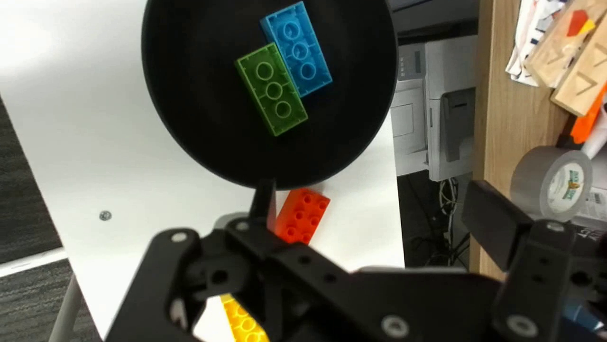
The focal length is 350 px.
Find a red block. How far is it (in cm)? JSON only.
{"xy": [306, 203], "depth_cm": 30.1}
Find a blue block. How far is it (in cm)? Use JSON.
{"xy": [287, 29], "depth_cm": 26.3}
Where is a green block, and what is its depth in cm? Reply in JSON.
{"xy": [262, 69], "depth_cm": 26.3}
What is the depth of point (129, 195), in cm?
26.8
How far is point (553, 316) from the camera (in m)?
0.070
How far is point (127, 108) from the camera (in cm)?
25.5
